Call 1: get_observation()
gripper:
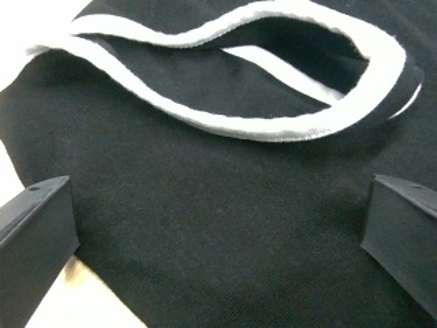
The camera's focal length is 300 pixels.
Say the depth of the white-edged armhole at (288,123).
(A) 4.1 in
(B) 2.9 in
(A) 4.1 in
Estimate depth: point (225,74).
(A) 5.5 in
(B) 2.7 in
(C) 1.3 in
(A) 5.5 in
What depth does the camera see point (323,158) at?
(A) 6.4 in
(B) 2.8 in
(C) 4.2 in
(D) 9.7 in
(C) 4.2 in
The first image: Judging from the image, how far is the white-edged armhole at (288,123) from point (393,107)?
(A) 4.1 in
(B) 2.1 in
(B) 2.1 in
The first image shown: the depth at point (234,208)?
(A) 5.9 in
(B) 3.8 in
(B) 3.8 in
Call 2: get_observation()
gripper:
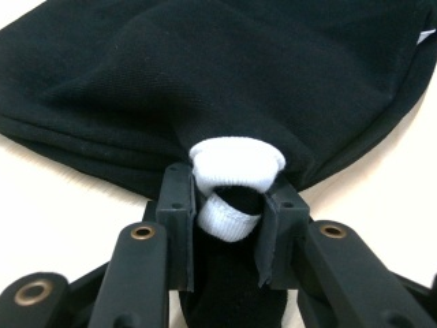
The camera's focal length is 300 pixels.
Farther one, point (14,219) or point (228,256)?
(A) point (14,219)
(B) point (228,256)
(A) point (14,219)
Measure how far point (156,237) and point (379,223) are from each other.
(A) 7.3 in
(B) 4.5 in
(B) 4.5 in
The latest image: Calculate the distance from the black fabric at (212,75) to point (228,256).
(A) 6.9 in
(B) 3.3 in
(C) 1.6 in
(B) 3.3 in
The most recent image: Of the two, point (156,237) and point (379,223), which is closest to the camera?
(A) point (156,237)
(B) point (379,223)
(A) point (156,237)
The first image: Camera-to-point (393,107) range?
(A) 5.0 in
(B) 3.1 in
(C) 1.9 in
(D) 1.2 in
(A) 5.0 in
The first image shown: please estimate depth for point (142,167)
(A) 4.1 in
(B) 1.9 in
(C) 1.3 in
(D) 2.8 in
(A) 4.1 in
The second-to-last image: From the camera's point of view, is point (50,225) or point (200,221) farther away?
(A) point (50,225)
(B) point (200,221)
(B) point (200,221)
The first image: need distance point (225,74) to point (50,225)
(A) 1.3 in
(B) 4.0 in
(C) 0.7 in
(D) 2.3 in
(B) 4.0 in
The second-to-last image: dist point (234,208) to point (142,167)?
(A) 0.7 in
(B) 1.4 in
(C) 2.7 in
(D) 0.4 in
(B) 1.4 in
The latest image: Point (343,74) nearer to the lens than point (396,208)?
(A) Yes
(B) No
(B) No
